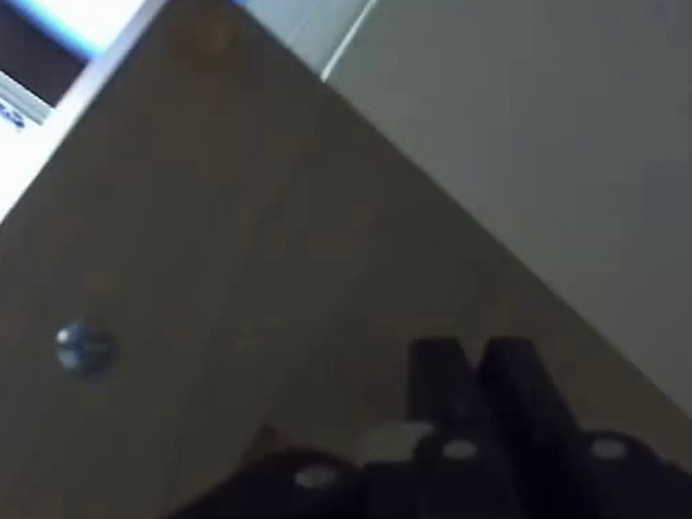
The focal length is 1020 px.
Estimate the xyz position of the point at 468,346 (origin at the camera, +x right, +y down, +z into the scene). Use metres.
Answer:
(0.021, 0.015, 0.178)

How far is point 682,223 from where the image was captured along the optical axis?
0.333 m

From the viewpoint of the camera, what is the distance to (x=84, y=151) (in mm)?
148

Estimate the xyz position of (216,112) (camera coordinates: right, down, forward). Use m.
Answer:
(-0.020, -0.023, 0.158)

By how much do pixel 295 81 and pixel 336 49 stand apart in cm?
15.0

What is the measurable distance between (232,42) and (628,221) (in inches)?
7.85

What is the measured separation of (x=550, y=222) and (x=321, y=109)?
16.7 centimetres

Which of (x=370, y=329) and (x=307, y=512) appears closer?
(x=307, y=512)

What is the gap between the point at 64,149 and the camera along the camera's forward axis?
0.483ft

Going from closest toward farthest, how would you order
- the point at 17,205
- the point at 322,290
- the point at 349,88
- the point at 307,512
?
the point at 307,512
the point at 17,205
the point at 322,290
the point at 349,88

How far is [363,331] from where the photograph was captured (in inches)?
6.67

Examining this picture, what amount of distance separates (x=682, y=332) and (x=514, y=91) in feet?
0.303

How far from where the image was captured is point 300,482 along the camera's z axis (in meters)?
0.116

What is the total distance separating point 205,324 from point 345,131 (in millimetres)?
39

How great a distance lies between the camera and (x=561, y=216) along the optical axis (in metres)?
0.321

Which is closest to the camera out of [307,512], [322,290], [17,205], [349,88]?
[307,512]

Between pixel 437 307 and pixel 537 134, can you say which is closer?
pixel 437 307

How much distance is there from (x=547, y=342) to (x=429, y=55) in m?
0.152

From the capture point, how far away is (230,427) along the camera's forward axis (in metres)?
0.157

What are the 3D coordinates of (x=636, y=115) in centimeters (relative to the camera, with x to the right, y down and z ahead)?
(9.2, -4.6, 33.5)

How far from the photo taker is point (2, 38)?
278.2 centimetres

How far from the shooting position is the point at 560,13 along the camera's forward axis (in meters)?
0.333

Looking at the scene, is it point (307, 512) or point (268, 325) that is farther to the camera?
point (268, 325)
